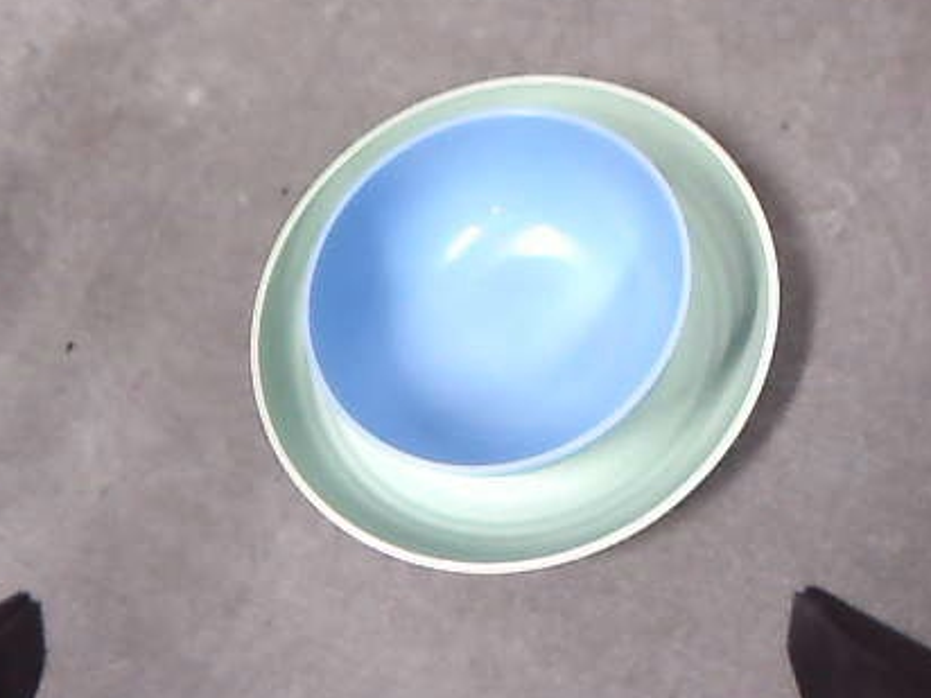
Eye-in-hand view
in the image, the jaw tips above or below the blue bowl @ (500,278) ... below
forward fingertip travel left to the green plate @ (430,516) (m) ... 0.234
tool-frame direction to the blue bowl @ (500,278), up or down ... down
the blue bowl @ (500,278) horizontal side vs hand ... right
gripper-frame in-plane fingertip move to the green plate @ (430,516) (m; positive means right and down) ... 0.005, 0.115
